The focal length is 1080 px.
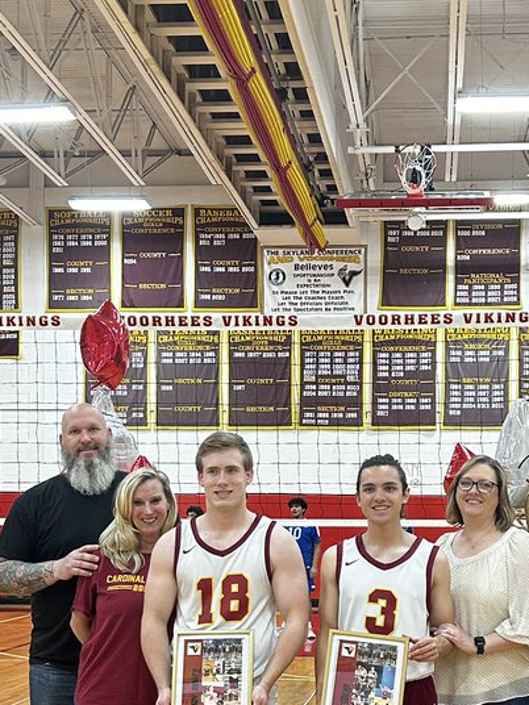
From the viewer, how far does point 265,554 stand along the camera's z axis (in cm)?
344

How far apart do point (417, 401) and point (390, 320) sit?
15.0 feet

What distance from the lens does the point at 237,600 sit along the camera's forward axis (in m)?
3.38

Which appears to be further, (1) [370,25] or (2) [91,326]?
(1) [370,25]

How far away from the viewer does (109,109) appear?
14087mm

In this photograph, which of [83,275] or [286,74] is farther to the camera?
[83,275]

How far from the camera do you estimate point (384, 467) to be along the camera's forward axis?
3.47 meters

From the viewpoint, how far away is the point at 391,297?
1603 cm

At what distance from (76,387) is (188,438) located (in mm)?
1783

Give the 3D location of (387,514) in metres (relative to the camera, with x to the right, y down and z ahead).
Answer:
(0.39, 0.52, 3.41)

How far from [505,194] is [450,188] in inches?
64.4

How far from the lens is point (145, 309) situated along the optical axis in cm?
1641

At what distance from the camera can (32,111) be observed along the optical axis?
1206cm

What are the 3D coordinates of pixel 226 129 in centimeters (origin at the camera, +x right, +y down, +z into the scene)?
(-42, -257, 1331)

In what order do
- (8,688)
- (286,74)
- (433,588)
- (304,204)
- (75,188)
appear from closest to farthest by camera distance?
(433,588) < (8,688) < (286,74) < (304,204) < (75,188)

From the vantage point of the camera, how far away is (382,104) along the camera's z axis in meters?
15.4

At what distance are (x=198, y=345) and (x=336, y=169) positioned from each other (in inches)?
137

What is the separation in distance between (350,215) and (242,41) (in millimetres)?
5386

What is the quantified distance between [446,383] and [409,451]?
3.64 ft

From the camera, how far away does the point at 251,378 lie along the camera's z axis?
15.9 m

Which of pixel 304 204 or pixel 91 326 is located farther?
pixel 304 204

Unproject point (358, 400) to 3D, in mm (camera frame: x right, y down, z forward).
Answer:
(1363, 700, 15643)

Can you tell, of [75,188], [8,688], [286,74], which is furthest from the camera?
[75,188]
